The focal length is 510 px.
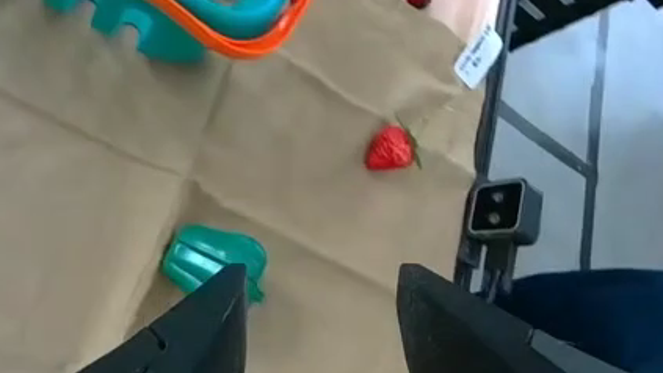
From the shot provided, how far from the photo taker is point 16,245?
23.6 cm

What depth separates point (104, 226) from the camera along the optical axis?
26.2 cm

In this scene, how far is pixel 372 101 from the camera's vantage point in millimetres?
394

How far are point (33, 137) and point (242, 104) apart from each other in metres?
0.13

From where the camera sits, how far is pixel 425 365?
9.1cm

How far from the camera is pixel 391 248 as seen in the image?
0.38 meters

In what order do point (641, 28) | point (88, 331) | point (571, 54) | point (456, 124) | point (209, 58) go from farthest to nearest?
point (641, 28) → point (571, 54) → point (456, 124) → point (209, 58) → point (88, 331)

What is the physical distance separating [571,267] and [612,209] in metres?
0.44

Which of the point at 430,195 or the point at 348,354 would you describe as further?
the point at 430,195

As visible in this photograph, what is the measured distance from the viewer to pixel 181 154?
0.30 m

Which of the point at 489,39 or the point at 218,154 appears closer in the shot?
the point at 218,154

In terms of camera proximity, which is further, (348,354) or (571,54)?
(571,54)

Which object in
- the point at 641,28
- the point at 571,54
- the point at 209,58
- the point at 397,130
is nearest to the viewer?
the point at 209,58

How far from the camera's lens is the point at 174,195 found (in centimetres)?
28.9

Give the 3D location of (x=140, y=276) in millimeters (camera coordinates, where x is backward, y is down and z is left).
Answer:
(-267, 49, 105)

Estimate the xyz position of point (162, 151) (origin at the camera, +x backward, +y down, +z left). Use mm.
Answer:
(-290, -21, 99)

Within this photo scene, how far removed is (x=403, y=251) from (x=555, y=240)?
72.31 inches

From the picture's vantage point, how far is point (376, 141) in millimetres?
376

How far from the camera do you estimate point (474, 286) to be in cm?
41.8

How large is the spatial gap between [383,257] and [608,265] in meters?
2.17

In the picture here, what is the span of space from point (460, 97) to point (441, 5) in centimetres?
8.8

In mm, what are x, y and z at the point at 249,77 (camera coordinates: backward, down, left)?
(-335, -72, 55)

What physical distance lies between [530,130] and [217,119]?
1964 millimetres
